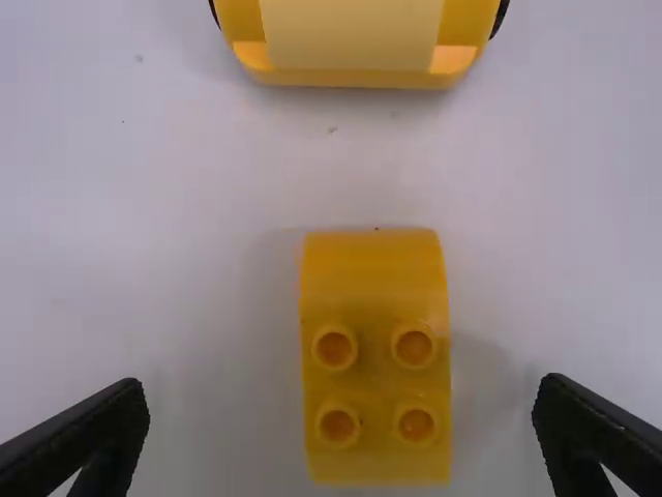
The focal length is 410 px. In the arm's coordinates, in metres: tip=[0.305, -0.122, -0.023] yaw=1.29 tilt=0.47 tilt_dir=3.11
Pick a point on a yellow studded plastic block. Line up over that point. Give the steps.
Yellow studded plastic block: pixel (373, 304)
Going straight down, the gripper lands at: (341, 399)
Offset right in the picture ≈ 0.008 m
Offset up in the picture ≈ 0.024 m
Picture right, in the arm's axes = (cos(yaw), sin(yaw)) = (cos(1.29), sin(1.29)) = (0.277, 0.961)
Picture up, in the arm's axes = (-sin(yaw), cos(yaw)) = (-0.961, 0.277)
Move = offset right × picture right + offset up × picture up = 0.008 × (0.277, 0.961) + 0.024 × (-0.961, 0.277) = (-0.021, 0.014) m
Target = tip + move = (0.305, -0.122) + (-0.021, 0.014) = (0.284, -0.108) m
Length of the move = √((-0.021)² + 0.014²) = 0.025 m
Lined up already (within 0.02 m)? 0.025 ≥ 0.02, so no
